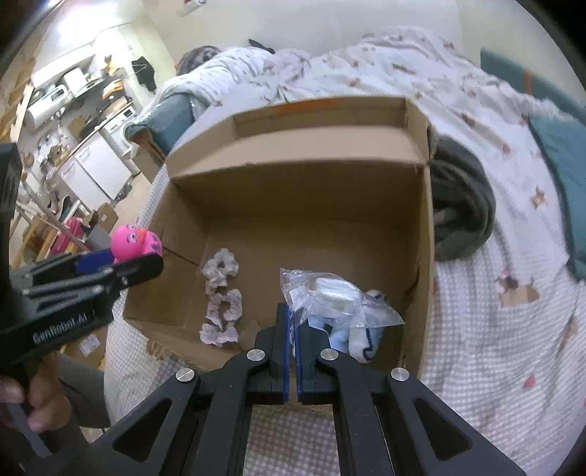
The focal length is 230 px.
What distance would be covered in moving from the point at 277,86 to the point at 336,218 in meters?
0.766

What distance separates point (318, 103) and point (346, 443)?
37.1 centimetres

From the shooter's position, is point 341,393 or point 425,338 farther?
point 425,338

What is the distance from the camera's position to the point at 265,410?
0.193 metres

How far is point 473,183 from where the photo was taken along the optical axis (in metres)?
0.193

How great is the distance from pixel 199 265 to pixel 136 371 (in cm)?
19.7

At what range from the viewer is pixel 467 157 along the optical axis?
206 mm

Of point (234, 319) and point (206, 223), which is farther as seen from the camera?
point (206, 223)

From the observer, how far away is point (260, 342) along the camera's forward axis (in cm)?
8.9

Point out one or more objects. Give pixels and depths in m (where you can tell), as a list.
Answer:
- dark grey-green garment (462, 209): 0.208 m
- clear plastic bag (330, 293)
- duck (136, 244): 0.130 m
- white patterned quilt (494, 330)

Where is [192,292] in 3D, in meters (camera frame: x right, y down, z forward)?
(-0.141, 0.055, 0.298)

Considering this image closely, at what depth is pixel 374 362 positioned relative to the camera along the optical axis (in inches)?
7.36

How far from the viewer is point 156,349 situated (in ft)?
0.839

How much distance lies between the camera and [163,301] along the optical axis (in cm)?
25.2

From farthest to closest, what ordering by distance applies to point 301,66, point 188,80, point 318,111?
point 301,66 → point 188,80 → point 318,111

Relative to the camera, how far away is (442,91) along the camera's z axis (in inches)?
16.63

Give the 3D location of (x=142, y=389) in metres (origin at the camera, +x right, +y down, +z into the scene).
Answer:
(-0.203, 0.185, 0.217)

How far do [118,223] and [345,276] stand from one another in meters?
2.230
